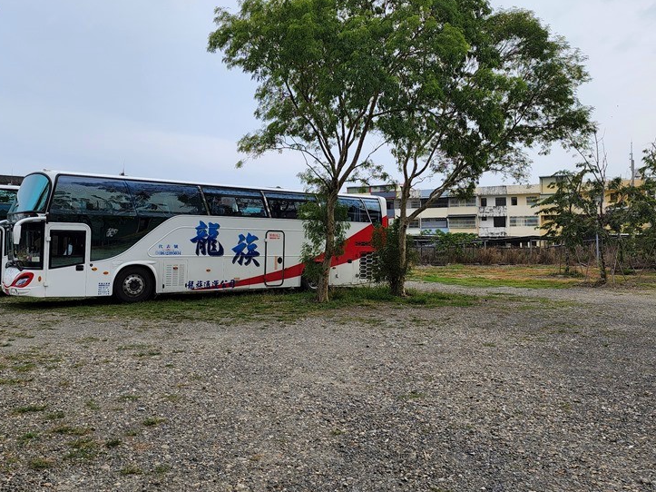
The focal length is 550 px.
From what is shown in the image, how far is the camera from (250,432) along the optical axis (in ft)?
14.0

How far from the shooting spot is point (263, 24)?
11.6 m

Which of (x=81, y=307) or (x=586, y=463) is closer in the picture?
(x=586, y=463)

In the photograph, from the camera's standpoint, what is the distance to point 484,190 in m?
60.5

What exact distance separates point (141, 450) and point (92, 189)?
396 inches

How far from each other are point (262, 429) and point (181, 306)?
9.28 m

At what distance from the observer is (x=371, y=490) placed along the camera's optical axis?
335 cm

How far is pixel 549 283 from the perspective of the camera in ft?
70.6

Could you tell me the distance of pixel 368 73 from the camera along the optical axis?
10936 millimetres

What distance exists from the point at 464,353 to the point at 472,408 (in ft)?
8.62

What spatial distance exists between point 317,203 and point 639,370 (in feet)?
28.5

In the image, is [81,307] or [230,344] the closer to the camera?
[230,344]

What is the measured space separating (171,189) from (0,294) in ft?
23.6

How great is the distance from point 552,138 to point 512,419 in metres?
12.6

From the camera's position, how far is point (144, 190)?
43.9ft

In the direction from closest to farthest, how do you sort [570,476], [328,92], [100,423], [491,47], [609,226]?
[570,476] → [100,423] → [328,92] → [491,47] → [609,226]

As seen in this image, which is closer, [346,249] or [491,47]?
[491,47]

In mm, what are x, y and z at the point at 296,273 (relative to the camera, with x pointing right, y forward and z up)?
(-956, 16588, -806)

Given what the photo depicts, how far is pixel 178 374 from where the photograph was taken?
602 cm

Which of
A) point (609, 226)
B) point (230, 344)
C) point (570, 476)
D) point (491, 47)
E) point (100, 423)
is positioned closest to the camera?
point (570, 476)

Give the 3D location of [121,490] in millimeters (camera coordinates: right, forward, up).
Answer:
(-1188, 3232, -1396)

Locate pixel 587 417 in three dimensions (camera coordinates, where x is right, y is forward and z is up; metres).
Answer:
(2.19, 4.85, -1.43)

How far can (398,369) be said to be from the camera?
21.4ft
